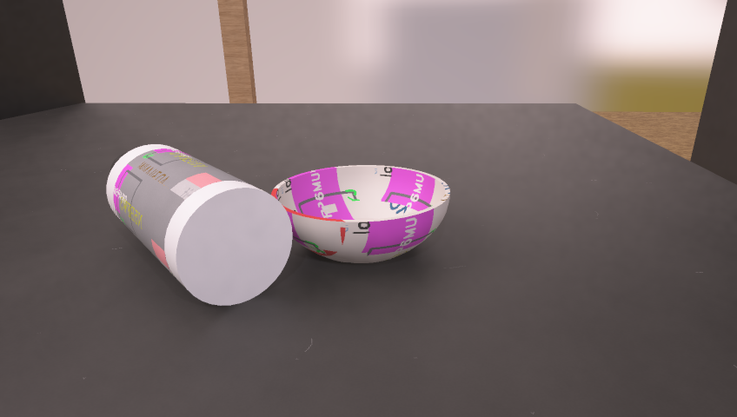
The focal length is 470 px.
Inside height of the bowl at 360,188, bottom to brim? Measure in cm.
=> 3.2
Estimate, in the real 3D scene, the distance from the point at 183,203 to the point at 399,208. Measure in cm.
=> 15.2
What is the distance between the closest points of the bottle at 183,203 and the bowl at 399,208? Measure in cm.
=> 0.5
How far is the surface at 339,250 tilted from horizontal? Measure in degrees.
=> 55
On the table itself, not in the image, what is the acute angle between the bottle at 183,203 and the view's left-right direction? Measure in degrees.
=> 50
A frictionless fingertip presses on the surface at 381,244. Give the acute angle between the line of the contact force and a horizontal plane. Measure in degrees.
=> 27
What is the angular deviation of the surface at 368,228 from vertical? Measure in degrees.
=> 5
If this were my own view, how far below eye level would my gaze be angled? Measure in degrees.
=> 21
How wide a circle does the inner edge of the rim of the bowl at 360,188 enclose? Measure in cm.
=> 10.1
